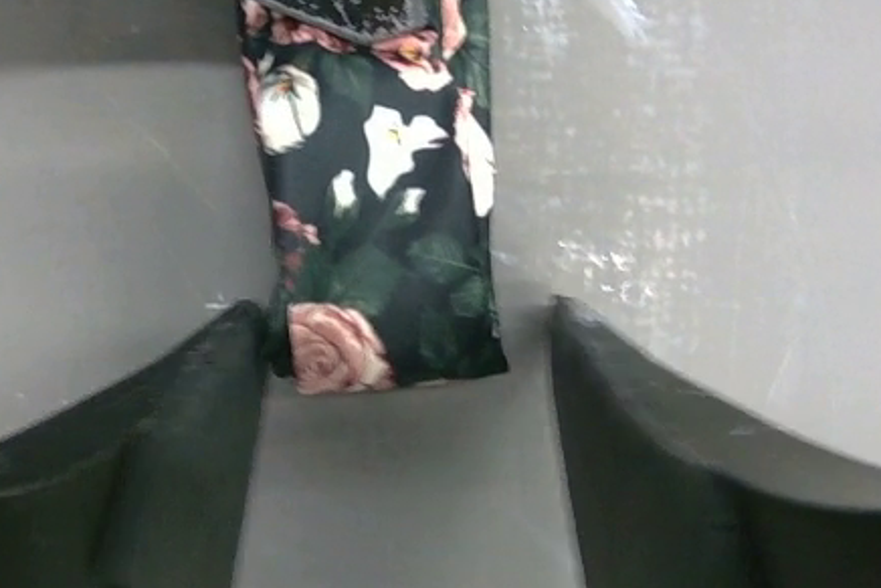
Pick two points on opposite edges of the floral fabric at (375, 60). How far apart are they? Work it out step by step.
True size ≈ 4.3 cm
Edge pixels: (244, 65), (487, 57)
Size in pixels = √((487 − 244)² + (65 − 57)²) = 243 px
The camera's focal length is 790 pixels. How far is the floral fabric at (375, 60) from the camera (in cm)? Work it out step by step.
Distance = focal length × true size ÷ size in pixels = 790 × 4.3 ÷ 243 = 14.0 cm
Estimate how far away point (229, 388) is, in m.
0.118
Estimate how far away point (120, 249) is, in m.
0.150
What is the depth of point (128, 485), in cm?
7.8
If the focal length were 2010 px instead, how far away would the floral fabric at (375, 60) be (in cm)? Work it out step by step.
Distance = focal length × true size ÷ size in pixels = 2010 × 4.3 ÷ 243 = 35.6 cm
